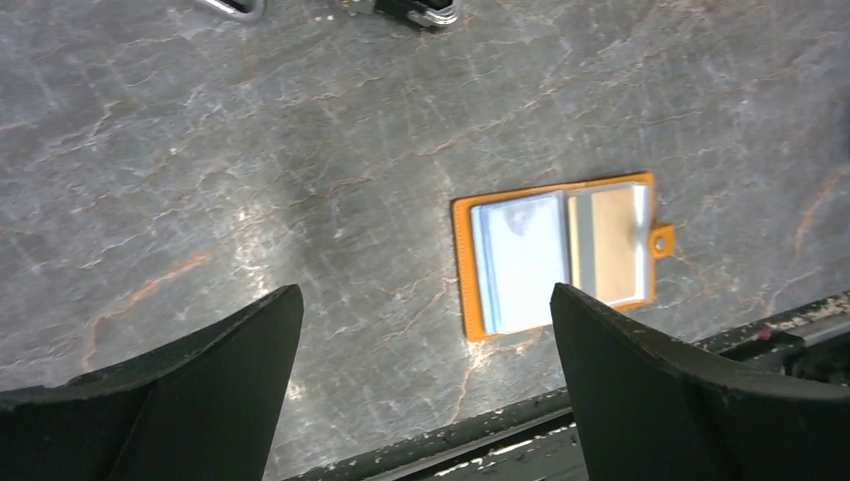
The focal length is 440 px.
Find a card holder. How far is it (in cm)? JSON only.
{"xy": [462, 266], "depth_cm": 30.3}
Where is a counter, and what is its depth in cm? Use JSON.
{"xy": [251, 150], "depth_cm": 26.1}
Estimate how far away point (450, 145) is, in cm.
29.1
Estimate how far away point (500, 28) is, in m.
0.29
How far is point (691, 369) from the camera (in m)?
0.08
